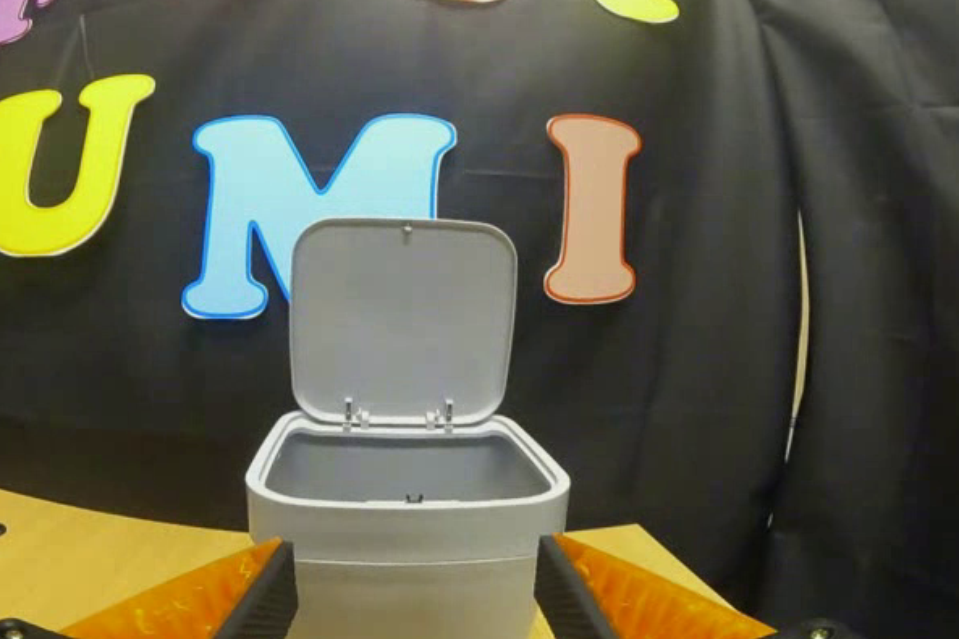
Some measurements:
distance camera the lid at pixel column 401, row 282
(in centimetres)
42.4 cm.

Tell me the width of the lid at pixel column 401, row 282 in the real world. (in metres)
0.190 m.

